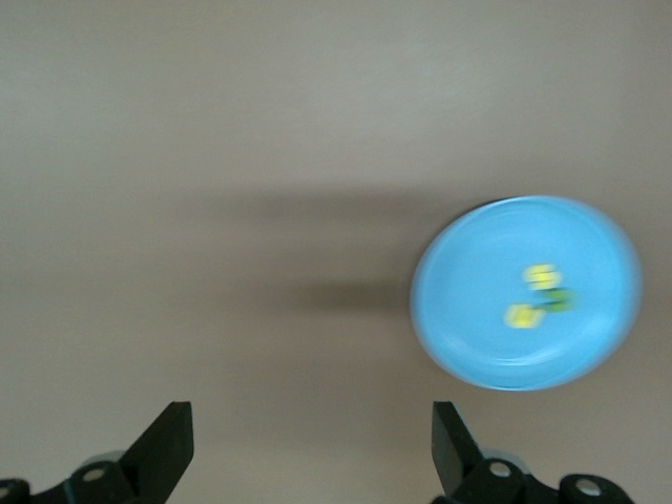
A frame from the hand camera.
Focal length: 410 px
[request] What direction, left or right, puts the gripper in line with the blue plate located at 526,289?
[reply] right
[request] How far is the blue plate located at 526,289 displaced vertically from the end effector's aim, in the end effector frame (millimetres)?
[reply] 9 millimetres up
[request] how much further does the gripper need to advance to be level with the blue plate located at 526,289
Measure in millimetres.
[reply] 238 millimetres
